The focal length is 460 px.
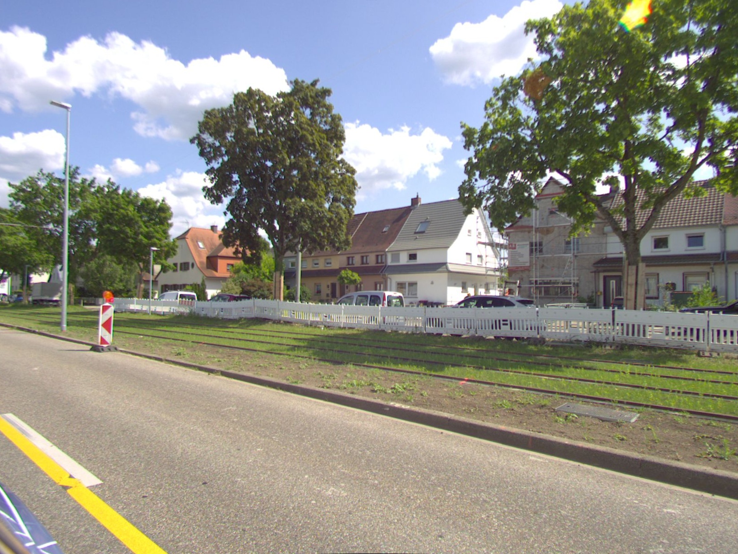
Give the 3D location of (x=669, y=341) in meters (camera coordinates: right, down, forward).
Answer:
(7.95, 1.65, 12.05)

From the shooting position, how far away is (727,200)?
27.6 metres

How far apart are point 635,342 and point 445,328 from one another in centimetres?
611

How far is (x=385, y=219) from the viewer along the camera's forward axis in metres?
47.1

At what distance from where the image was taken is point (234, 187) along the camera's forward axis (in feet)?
84.3

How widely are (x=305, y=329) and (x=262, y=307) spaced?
469cm

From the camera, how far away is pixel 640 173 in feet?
52.9

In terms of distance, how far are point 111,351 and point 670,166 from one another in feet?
58.4

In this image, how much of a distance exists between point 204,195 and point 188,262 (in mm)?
35340

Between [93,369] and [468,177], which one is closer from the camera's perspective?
[93,369]

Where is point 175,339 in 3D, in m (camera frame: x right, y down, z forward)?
(-6.51, 2.03, 15.53)

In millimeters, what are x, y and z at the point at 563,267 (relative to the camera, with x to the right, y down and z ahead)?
(13499, -620, 31769)

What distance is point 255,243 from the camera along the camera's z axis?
2818cm

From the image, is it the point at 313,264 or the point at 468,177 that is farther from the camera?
the point at 313,264

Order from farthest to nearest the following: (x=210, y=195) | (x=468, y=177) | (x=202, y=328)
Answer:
(x=210, y=195), (x=202, y=328), (x=468, y=177)

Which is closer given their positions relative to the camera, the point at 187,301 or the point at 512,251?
the point at 187,301

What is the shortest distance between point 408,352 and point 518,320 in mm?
5054

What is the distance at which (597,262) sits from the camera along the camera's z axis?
29895mm

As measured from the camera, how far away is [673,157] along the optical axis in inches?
579

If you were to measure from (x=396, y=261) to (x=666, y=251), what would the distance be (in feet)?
68.7

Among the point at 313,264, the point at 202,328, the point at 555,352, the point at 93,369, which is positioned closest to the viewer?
the point at 93,369

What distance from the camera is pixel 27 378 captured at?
776cm

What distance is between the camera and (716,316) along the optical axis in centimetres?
1150
